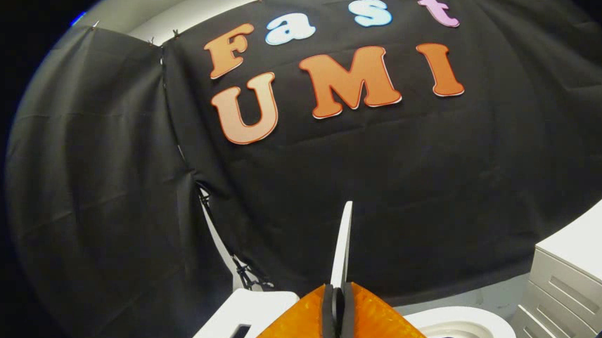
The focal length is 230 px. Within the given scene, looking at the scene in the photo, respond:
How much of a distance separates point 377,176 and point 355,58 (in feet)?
2.131

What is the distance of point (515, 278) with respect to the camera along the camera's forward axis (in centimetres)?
80.5

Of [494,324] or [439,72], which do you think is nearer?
[494,324]

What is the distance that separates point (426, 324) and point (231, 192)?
1204 mm

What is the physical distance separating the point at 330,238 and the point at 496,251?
0.958 metres

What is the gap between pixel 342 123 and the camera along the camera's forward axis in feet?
3.264

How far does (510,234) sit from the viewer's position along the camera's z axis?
0.811 metres

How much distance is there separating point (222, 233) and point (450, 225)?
1277mm

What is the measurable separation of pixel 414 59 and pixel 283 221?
1160mm

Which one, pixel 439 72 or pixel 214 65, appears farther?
pixel 214 65

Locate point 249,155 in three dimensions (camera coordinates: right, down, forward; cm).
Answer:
(-26.4, -8.1, 115.6)

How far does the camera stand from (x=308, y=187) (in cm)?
109.0

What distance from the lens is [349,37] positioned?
3.144ft

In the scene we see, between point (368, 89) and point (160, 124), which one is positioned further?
point (160, 124)

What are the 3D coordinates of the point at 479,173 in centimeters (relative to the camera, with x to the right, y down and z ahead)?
(83.4, -0.3, 85.1)

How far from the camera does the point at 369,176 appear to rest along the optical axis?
996 millimetres

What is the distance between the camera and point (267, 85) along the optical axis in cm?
106.0

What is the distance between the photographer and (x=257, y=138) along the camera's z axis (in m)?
1.113

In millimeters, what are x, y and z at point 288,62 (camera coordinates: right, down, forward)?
(-81, -602, 1031)

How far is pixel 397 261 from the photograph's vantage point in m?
1.024

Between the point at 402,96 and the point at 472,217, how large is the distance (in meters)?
0.758
